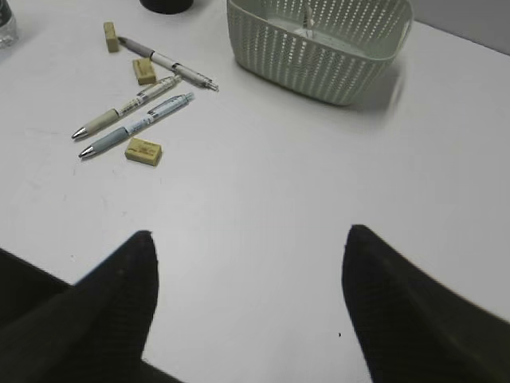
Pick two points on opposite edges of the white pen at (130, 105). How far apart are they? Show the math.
True span ≈ 14.1 cm
Edges: (75, 138), (179, 76)
Span in the image = √((179 − 75)² + (138 − 76)²) = 121 px
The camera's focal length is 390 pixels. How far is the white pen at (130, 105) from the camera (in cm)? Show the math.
Distance from the camera = focal length × true span ÷ span in the image = 390 × 14.1 ÷ 121 = 45.4 cm
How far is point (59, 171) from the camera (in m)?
0.395
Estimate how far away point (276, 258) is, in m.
0.372
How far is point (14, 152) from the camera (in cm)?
40.0
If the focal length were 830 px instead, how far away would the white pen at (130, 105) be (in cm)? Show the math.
Distance from the camera = focal length × true span ÷ span in the image = 830 × 14.1 ÷ 121 = 96.7 cm
